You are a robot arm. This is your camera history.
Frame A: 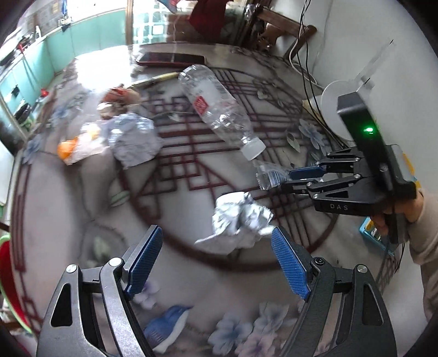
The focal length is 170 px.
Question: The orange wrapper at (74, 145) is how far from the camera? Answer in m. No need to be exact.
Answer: roughly 0.16 m

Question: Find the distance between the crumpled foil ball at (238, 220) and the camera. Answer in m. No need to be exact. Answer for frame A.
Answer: roughly 0.15 m

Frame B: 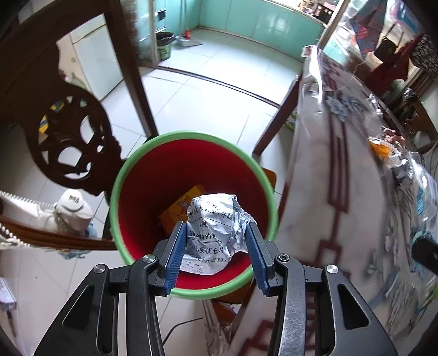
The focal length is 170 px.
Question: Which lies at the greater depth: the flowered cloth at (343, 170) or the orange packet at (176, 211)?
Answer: the orange packet

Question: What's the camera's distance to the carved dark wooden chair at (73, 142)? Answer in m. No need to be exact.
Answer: roughly 0.20 m

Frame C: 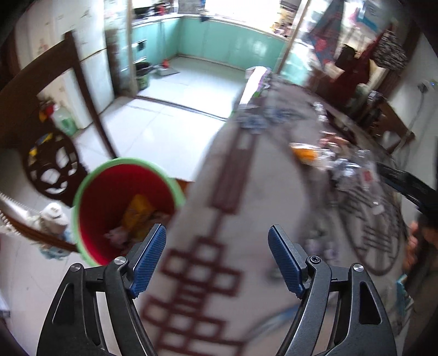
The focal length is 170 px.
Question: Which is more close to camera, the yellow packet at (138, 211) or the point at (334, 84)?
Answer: the yellow packet at (138, 211)

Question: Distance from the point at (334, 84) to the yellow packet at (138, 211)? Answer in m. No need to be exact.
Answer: roughly 1.23 m

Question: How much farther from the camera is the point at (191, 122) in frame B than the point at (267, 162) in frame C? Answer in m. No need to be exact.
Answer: 0.80 m

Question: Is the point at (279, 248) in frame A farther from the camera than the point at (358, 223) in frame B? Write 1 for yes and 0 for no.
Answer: 0

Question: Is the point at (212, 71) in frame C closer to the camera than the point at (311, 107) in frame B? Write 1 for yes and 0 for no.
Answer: 0

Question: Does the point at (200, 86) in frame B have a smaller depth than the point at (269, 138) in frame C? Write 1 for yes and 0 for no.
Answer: 0

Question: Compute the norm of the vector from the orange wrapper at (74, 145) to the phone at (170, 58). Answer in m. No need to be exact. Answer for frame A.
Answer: roughly 0.30 m

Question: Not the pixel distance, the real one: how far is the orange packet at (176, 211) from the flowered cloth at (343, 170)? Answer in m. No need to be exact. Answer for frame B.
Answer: roughly 0.34 m

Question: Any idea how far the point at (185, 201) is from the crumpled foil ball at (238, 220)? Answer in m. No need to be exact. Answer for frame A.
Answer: roughly 0.07 m

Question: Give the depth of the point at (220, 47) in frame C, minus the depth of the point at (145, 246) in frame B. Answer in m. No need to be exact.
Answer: 1.65 m

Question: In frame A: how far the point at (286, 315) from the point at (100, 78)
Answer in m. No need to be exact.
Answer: roughly 0.55 m

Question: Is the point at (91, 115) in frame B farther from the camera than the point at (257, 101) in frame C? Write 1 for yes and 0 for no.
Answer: 0

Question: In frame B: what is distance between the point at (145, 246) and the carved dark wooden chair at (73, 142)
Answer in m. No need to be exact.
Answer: roughly 0.22 m

